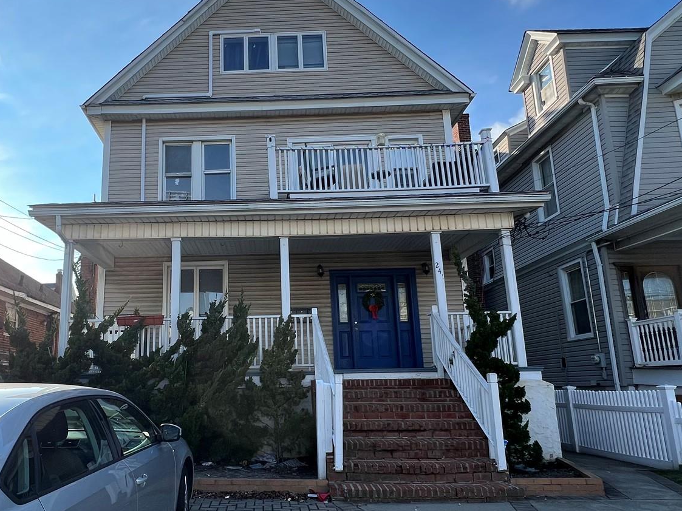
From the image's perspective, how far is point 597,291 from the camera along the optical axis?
1338cm

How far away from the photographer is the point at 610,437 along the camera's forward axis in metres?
9.80

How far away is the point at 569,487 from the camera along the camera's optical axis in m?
7.06

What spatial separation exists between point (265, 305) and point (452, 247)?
4.29 metres

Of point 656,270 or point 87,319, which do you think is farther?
point 656,270

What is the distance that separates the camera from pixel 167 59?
1304 cm

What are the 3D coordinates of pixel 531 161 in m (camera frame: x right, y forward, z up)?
(5.34, 16.85, 2.68)

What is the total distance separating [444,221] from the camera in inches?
403

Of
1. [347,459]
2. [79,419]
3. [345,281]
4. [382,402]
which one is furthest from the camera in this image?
[345,281]

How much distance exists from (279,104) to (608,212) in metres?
7.93

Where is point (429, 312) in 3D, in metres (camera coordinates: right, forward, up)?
(1.70, 11.21, -1.18)

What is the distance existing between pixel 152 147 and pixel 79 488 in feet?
35.6

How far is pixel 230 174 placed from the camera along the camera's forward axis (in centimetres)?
1220

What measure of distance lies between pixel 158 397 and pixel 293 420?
2.00m

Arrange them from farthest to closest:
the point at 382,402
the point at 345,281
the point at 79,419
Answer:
the point at 345,281, the point at 382,402, the point at 79,419

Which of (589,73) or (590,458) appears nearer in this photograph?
(590,458)

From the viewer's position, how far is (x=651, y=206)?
510 inches

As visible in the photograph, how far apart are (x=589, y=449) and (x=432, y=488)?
514cm

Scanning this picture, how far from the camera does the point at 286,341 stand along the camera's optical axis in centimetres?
796

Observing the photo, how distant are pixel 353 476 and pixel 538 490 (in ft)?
7.50

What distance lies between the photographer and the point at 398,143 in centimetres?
1304

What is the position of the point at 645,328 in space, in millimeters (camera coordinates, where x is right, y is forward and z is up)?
(6195, 12359, -1582)

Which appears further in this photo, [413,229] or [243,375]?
[413,229]
